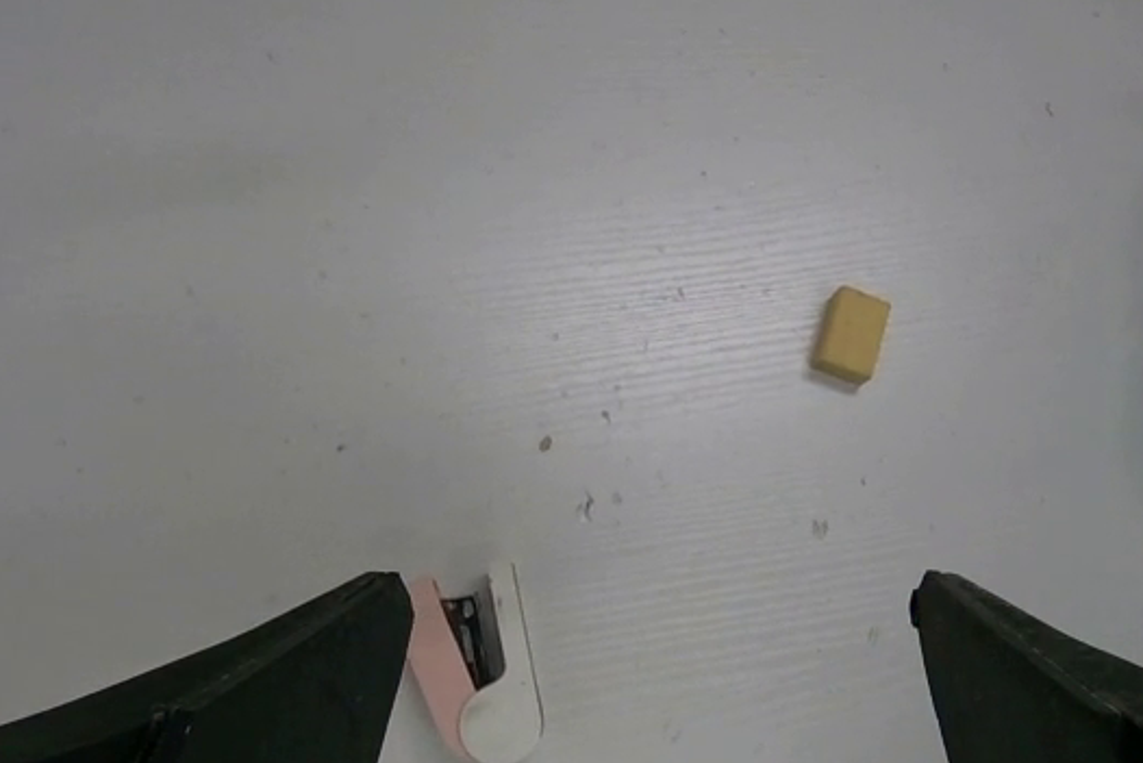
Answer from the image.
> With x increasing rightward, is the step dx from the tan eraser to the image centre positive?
no
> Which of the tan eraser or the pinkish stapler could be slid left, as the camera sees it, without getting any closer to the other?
the pinkish stapler
